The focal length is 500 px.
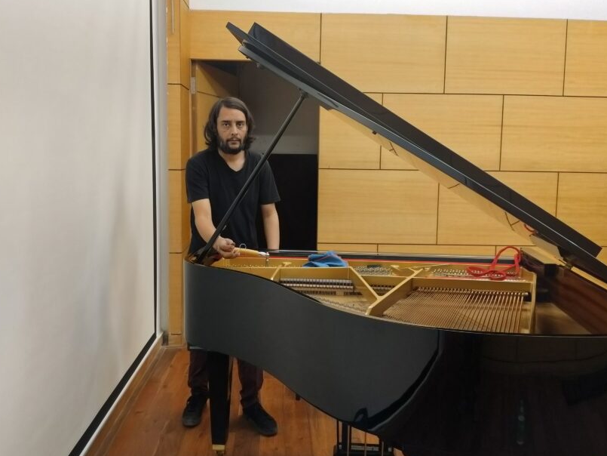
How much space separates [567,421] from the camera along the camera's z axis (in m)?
1.12

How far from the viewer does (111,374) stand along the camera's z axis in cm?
233

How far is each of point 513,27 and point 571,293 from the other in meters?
2.21

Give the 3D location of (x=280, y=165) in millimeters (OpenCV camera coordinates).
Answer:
(-169, -450, 3587)

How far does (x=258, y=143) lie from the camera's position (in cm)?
403

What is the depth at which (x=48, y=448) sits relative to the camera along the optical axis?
1.70 m

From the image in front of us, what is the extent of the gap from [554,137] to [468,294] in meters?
2.05

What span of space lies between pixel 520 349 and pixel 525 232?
537mm

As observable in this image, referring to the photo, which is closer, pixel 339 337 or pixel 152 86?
pixel 339 337

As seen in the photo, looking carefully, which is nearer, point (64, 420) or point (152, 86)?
point (64, 420)

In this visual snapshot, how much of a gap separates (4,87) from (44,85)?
0.24 m

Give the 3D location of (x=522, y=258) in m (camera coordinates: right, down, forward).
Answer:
(0.90, 0.12, 2.06)

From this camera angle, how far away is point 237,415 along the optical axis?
246 centimetres

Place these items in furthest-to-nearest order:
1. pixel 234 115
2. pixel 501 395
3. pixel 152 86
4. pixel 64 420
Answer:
pixel 152 86 > pixel 234 115 > pixel 64 420 > pixel 501 395

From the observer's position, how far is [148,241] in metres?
2.93

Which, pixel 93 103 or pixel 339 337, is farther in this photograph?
pixel 93 103

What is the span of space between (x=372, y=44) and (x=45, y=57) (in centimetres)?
217

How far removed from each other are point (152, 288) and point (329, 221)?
3.97 feet

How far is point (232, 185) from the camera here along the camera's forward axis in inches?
92.7

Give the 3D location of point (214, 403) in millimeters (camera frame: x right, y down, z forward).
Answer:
(-360, 708, 2050)

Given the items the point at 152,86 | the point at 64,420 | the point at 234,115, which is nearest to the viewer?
the point at 64,420

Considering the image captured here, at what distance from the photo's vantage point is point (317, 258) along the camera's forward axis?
210cm

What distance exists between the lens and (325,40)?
3.21 metres
